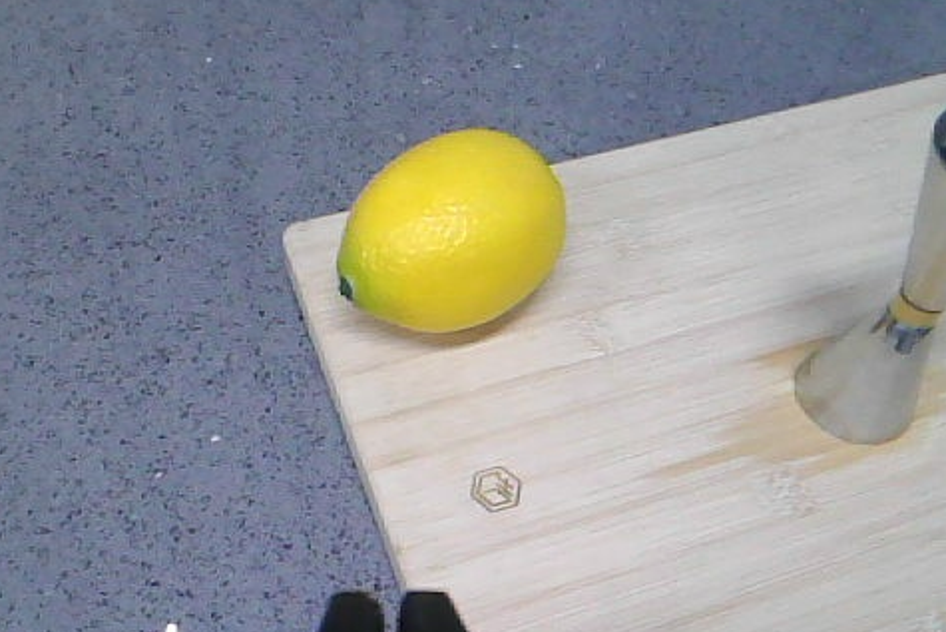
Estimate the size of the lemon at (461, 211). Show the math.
True size ≈ 7.2 cm
Edge pixels: (422, 330), (489, 130)
Size in pixels = sqrt((489 - 422)^2 + (330 - 130)^2) = 211 px
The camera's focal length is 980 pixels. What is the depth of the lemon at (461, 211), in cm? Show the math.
Depth = focal length * true size / size in pixels = 980 * 7.2 / 211 = 33.4 cm
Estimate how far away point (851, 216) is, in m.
0.407
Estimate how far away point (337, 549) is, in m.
0.333
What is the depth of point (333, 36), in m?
0.489
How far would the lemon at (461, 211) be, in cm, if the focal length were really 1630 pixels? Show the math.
Depth = focal length * true size / size in pixels = 1630 * 7.2 / 211 = 55.6 cm
